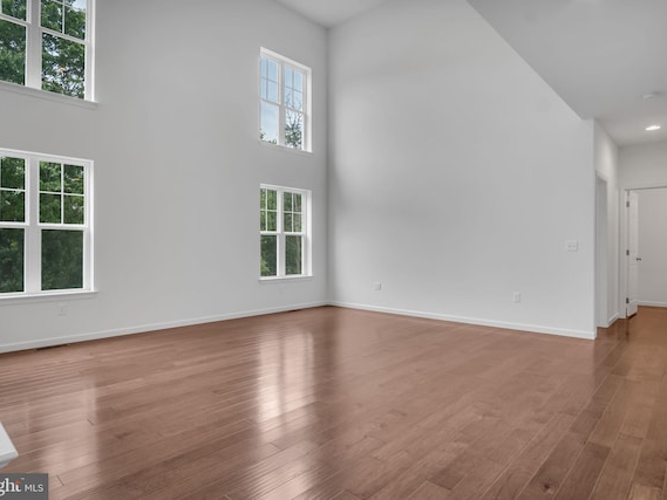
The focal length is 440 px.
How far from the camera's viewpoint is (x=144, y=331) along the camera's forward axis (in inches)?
226

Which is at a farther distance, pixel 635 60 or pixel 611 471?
pixel 635 60

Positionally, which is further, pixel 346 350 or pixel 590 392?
pixel 346 350

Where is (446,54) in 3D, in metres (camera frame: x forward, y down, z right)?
(6.70, -3.00, 1.73)

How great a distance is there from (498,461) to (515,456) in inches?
5.2

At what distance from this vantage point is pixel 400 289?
23.7ft

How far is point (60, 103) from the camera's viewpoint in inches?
196

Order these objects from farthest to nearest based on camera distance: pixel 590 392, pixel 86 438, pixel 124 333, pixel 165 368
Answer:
pixel 124 333 → pixel 165 368 → pixel 590 392 → pixel 86 438

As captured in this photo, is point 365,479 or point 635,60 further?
point 635,60

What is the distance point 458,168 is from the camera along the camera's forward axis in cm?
653

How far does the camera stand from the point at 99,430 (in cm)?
275

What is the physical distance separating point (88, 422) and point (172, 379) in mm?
929

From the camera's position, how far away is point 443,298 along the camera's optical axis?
22.0ft

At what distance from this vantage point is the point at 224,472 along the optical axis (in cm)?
224

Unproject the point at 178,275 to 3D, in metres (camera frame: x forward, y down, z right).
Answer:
(6.12, 0.36, -2.13)

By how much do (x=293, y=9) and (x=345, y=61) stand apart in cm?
123

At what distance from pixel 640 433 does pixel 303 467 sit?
209 centimetres

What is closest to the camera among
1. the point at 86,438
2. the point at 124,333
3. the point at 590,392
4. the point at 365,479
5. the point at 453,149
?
the point at 365,479

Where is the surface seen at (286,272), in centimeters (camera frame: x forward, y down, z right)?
(773, 39, -82)

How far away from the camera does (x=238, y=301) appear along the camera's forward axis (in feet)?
22.5

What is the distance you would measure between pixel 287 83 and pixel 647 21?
19.0 ft

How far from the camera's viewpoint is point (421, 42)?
23.0ft

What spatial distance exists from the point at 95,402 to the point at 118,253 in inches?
104
